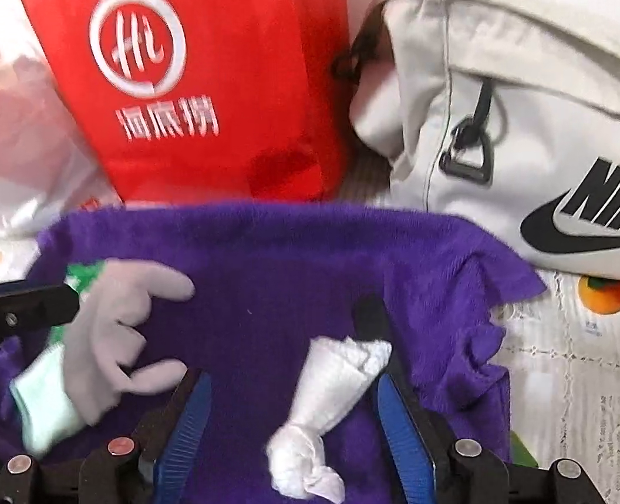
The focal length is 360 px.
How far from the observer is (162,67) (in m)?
0.208

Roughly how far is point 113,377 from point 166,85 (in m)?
0.192

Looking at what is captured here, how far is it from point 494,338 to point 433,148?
0.119 m

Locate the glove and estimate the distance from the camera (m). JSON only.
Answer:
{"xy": [111, 337], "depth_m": 0.179}

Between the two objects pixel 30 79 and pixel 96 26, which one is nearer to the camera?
pixel 96 26

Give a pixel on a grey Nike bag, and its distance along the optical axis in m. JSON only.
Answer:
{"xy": [552, 131], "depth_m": 0.162}

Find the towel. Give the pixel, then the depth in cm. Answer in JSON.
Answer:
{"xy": [287, 266], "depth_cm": 24.2}

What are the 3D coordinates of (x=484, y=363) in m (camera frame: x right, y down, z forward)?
(0.083, 0.051, 0.152)

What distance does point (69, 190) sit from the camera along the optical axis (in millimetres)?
310

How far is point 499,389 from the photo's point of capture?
0.142 metres

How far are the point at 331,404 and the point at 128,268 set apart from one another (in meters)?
0.141

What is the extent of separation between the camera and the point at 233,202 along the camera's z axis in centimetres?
24.6

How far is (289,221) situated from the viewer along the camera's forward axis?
23.9cm

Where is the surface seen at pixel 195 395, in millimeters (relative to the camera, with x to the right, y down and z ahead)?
(-32, 40, 93)

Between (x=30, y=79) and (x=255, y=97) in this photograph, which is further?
(x=30, y=79)

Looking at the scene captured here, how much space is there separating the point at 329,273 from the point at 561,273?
175 mm

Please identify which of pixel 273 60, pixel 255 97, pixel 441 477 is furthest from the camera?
pixel 255 97

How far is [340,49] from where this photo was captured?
9.47 inches

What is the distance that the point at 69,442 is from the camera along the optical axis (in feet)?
0.542

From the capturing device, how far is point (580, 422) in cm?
15.0

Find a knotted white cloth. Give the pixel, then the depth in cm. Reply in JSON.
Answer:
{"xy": [323, 413], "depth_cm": 16.3}

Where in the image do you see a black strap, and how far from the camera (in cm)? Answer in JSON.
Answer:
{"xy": [373, 319], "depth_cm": 20.4}
